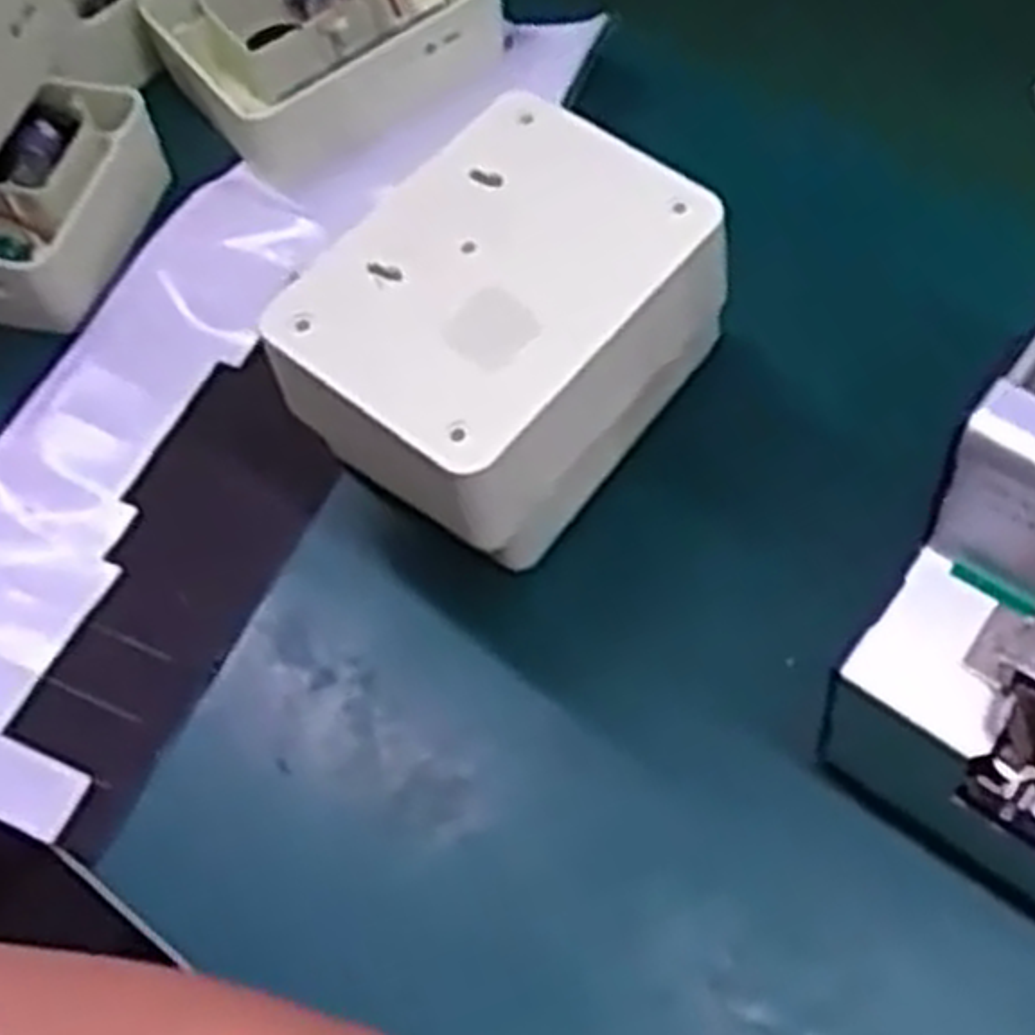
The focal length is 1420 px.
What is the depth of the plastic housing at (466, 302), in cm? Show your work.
Edge pixels: (636, 148), (366, 478)
True size ~ 15.3 cm
Apparent size = sqrt((636 - 366)**2 + (478 - 148)**2) = 426 px
Depth = focal length * true size / apparent size = 1420 * 15.3 / 426 = 51.0 cm
